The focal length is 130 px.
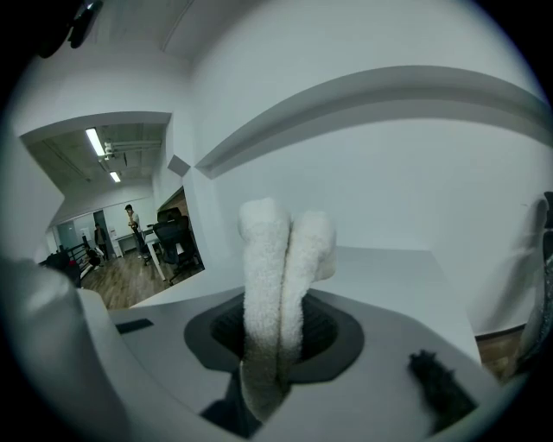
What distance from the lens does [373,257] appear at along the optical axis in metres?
0.471

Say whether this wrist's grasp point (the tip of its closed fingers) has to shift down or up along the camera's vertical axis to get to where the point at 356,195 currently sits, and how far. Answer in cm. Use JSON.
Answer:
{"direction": "up", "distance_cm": 17.0}

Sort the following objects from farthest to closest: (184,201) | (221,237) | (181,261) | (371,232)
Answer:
(184,201), (181,261), (221,237), (371,232)

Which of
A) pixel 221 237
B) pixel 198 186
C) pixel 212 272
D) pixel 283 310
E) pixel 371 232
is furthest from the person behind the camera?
pixel 221 237

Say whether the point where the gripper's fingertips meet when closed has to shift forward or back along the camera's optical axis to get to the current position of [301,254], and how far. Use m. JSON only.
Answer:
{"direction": "back", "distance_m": 0.021}

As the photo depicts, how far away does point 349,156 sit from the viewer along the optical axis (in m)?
0.505

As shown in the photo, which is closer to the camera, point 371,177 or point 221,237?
point 371,177

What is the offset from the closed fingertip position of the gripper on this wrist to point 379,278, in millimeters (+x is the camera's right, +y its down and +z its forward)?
(350, 141, 246)

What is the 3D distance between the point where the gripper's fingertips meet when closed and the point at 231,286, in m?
0.447

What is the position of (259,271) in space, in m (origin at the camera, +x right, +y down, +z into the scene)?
(-0.011, 0.030, 0.075)

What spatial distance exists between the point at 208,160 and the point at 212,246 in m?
0.859

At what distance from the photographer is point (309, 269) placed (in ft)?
0.273

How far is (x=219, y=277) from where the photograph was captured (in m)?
0.535

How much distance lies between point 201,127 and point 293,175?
941 millimetres

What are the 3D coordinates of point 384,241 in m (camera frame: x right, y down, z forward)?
(0.496, 0.094, 0.501)

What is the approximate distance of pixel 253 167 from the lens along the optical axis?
0.854 m

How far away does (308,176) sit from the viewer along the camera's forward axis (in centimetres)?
64.6

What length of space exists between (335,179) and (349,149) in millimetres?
149

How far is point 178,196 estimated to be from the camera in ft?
7.299

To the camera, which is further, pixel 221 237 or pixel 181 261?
pixel 181 261

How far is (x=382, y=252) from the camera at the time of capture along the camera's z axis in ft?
1.592

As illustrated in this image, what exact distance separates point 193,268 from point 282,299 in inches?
103.60

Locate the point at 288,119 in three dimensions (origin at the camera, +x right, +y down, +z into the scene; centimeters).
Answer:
(5.6, -56.2, 61.1)

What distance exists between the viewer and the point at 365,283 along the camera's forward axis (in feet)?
1.159

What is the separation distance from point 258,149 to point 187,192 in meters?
1.047

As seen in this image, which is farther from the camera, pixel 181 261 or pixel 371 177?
pixel 181 261

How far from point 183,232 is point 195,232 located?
0.521m
